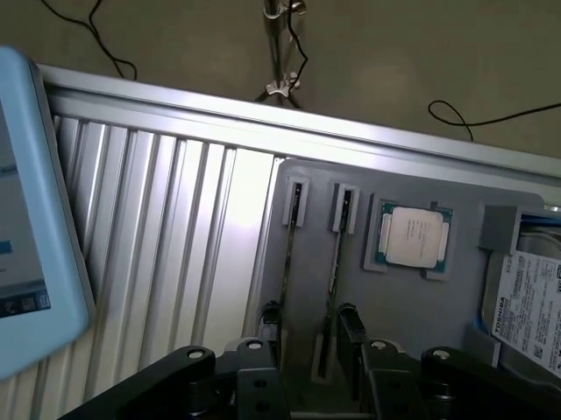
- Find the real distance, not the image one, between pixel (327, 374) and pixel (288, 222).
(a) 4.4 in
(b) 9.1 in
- (a) 4.4 in
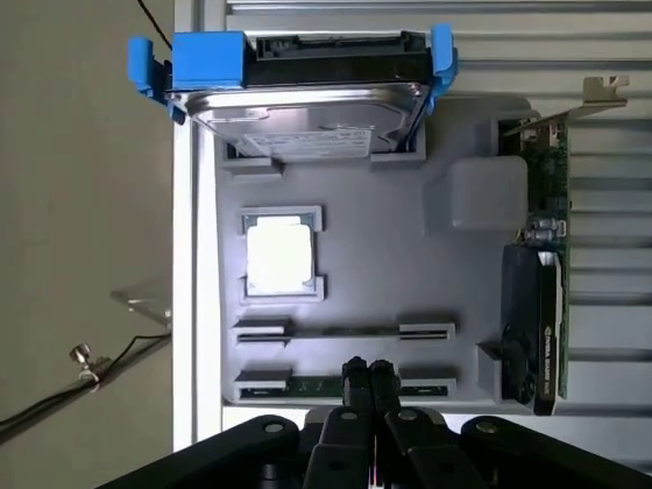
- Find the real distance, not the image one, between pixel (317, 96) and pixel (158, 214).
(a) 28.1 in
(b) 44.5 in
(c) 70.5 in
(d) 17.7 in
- (b) 44.5 in
